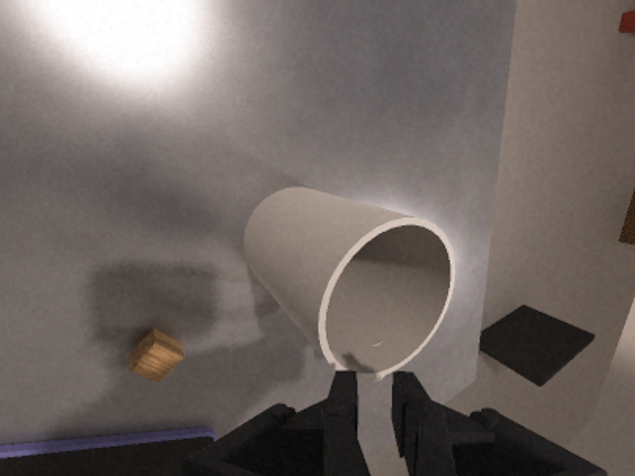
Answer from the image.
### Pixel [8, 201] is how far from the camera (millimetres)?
148 millimetres

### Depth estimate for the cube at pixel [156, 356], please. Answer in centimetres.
17.3 centimetres

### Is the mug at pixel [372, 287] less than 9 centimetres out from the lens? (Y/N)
N

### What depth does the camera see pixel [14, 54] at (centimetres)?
13.9 centimetres

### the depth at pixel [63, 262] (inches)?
6.4 inches

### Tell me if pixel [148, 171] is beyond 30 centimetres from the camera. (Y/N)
N

